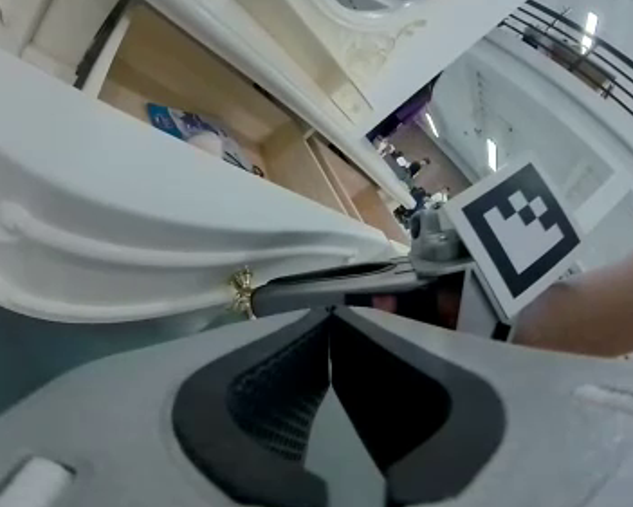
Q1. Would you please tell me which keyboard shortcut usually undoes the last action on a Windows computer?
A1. Ctrl + Z

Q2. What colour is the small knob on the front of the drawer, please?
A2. The knob is gold.

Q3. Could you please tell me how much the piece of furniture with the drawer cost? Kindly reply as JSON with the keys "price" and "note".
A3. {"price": null, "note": "The price can't be told from the photo."}

Q4. Compute the depth of pixel x=101, y=163 in camera coordinates. Use mm.
A4. roughly 82 mm

Q5. What's farther from the viewpoint: pixel x=513, y=82 or pixel x=320, y=249?
A5. pixel x=513, y=82

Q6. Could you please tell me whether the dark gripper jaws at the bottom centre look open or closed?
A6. Closed, or nearly so

Q7. Which is nearer in depth, pixel x=457, y=26 or the panel located at x=125, y=242?
A7. the panel located at x=125, y=242

